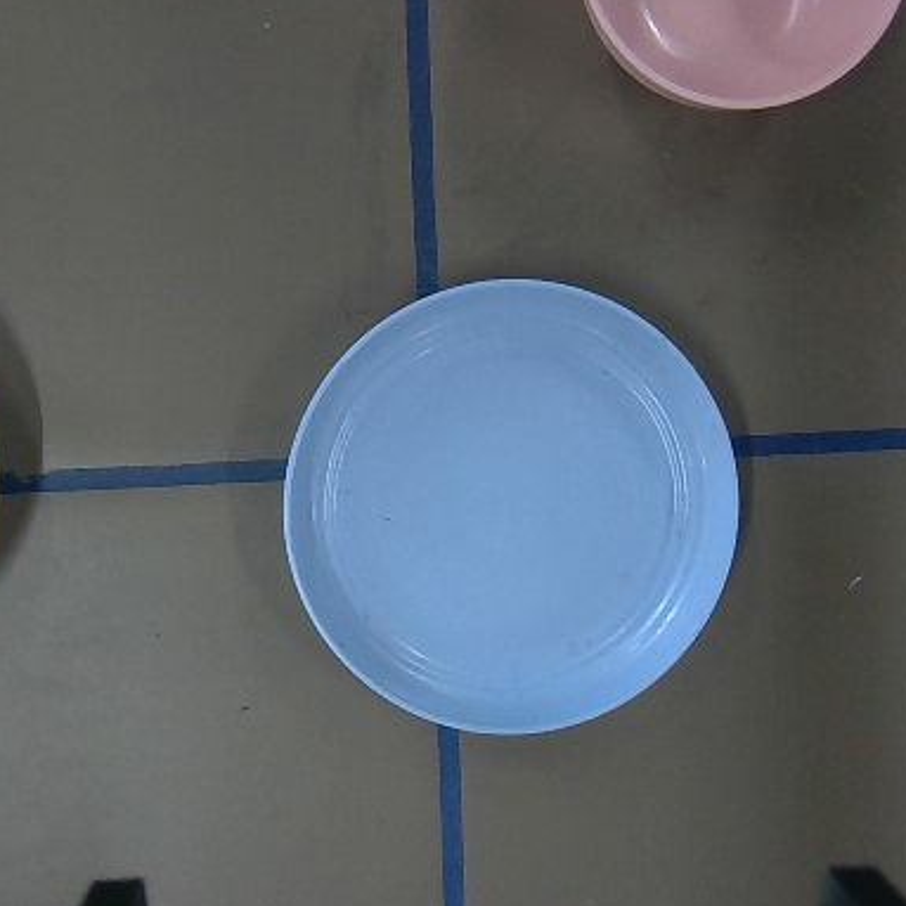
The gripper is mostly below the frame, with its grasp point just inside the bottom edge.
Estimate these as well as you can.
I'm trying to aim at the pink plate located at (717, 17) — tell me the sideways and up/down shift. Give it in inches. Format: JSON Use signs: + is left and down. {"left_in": -5, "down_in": -9}
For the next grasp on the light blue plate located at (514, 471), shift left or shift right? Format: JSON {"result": "right"}
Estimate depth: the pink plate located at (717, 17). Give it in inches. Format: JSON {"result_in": 19}
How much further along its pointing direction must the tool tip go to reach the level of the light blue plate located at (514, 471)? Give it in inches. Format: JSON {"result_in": 14}
